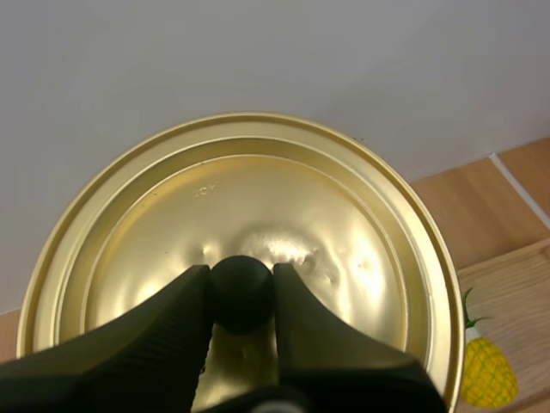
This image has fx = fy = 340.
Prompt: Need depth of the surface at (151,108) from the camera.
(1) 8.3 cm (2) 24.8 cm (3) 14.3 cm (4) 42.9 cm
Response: 2

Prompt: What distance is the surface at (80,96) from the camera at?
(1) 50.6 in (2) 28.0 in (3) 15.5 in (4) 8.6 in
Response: 4

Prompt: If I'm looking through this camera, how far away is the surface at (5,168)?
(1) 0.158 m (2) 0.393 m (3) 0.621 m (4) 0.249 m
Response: 4

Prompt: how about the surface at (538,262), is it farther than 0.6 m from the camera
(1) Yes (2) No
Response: 2

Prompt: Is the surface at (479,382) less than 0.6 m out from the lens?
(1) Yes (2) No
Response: 1

